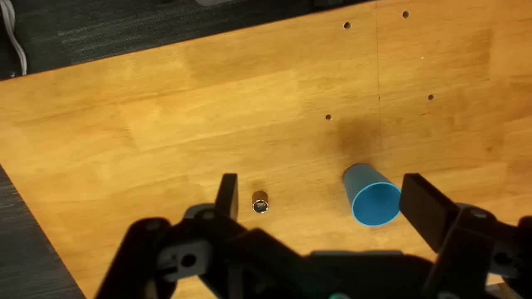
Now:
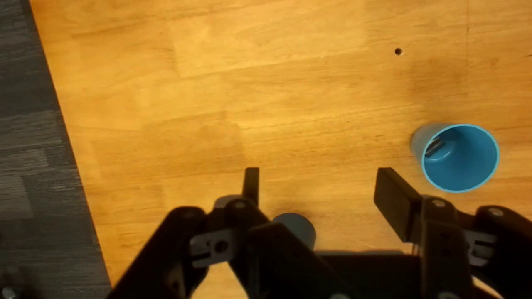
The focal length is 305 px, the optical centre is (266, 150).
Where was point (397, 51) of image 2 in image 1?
[327, 117]
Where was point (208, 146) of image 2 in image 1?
[175, 204]
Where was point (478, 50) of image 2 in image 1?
[387, 112]
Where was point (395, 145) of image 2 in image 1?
[332, 185]
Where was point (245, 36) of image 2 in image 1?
[196, 113]
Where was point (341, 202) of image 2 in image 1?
[294, 230]
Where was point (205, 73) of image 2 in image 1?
[163, 146]
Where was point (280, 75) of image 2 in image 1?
[232, 143]
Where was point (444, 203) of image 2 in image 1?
on the gripper
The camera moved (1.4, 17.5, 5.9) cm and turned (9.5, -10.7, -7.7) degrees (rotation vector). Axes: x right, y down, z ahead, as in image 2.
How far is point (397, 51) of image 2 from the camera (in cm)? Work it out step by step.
Match in image 1: (327, 117)
Lens distortion: small
Corrected for the turn = (327, 117) rotated by (-9.5, 10.7, 7.7) degrees = (390, 180)
Disparity in y = 180 − 51 = 129 px
Pixels from centre = 180 − 150 = 30 px
Depth = (focal length × move down − pixels from centre × move ahead) / disparity = (305 × 17.5 − 30 × 5.9) / 129 = (5337.5 − 177) / 129 = 5160.5 / 129 = 40.0 cm
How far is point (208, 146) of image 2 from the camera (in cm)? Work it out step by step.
Match in image 1: (175, 204)
Lens distortion: small
Corrected for the turn = (175, 204) rotated by (-9.5, 10.7, 7.7) degrees = (222, 246)
Disparity in y = 246 − 146 = 100 px
Pixels from centre = 246 − 150 = 96 px
Depth = (focal length × move down − pixels from centre × move ahead) / disparity = (305 × 17.5 − 96 × 5.9) / 100 = (5337.5 − 566.4) / 100 = 4771.1 / 100 = 47.7 cm
